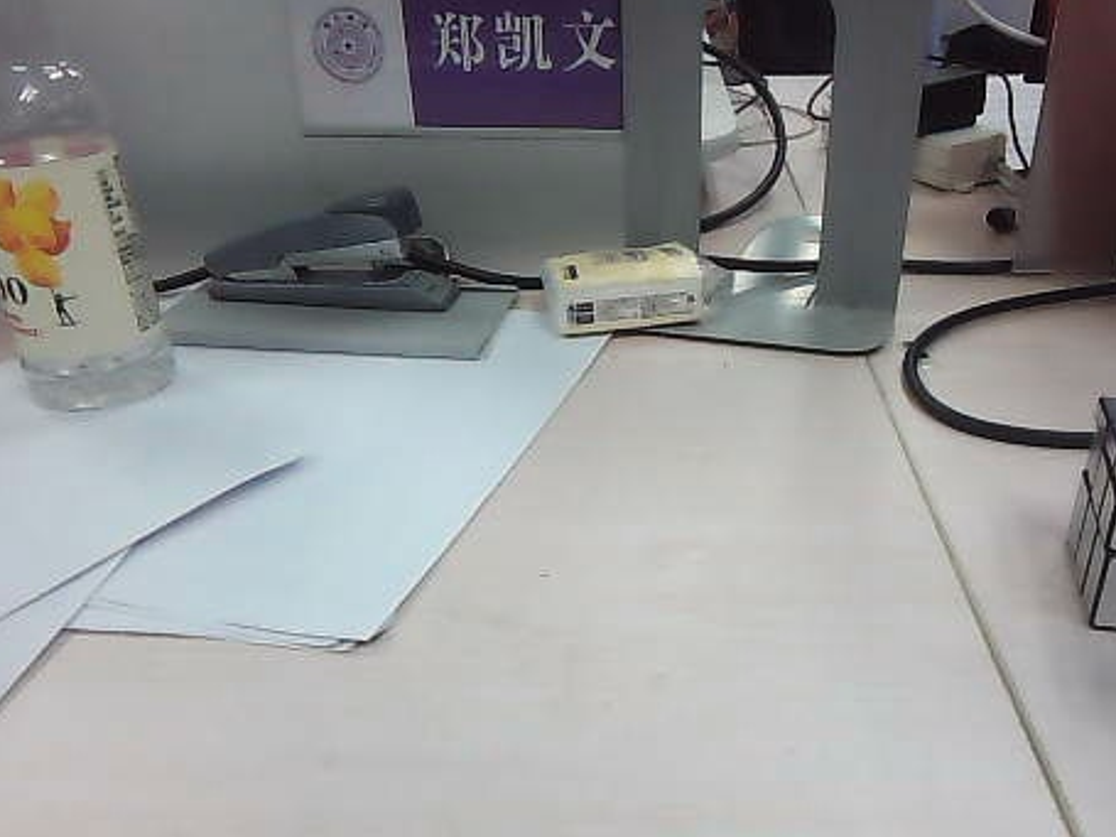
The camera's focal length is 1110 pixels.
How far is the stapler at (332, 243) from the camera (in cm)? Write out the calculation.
Real span ≈ 5.2 cm
Edges: (332, 204), (332, 305)
Apparent span = 305 − 204 = 101 px
Depth = focal length × real span ÷ apparent span = 1110 × 5.2 ÷ 101 = 57.1 cm
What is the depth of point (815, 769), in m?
0.312
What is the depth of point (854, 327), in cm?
58.2
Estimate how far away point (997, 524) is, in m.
0.421
